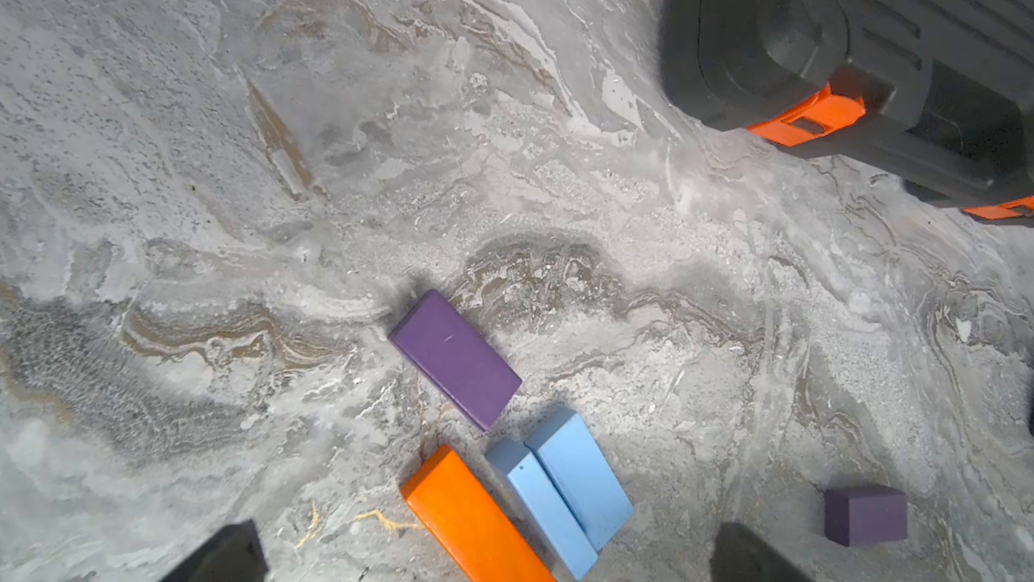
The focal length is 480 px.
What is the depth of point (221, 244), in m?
0.20
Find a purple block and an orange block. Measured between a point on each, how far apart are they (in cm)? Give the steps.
Purple block: pixel (436, 339), depth ≈ 21.3 cm
Orange block: pixel (446, 497), depth ≈ 21.1 cm
Gap across the image ≈ 6.5 cm
Depth gap = 21.3 - 21.1 = 0.2 cm
Distance = sqrt(gap across the image^2 + depth gap^2) = sqrt(6.5^2 + 0.2^2) = 6.5 cm
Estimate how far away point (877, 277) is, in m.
0.35
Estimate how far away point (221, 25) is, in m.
0.20
